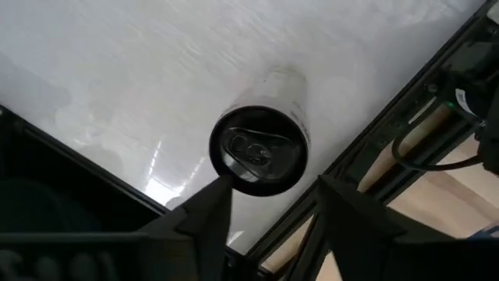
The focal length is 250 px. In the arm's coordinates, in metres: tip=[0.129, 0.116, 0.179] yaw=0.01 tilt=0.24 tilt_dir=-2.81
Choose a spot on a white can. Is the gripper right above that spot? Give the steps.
White can: pixel (260, 135)
Where the gripper would land: (287, 144)
Offset right in the image ≈ -0.016 m
Offset up in the image ≈ 0.004 m
Image right, in the arm's axes = (cos(yaw), sin(yaw)) = (cos(0.01), sin(0.01)) = (1.000, 0.010)
Image up, in the arm's axes = (-sin(yaw), cos(yaw)) = (-0.010, 1.000)
Move = offset right · image right + offset up · image up = -0.016 · (1.000, 0.010) + 0.004 · (-0.010, 1.000) = (-0.016, 0.004) m
Goal = tip + move = (0.129, 0.116) + (-0.016, 0.004) = (0.113, 0.120) m
Distance to move = √((-0.016)² + 0.004²) = 0.016 m
Lined up (within 0.02 m)? 0.016 < 0.02, so yes
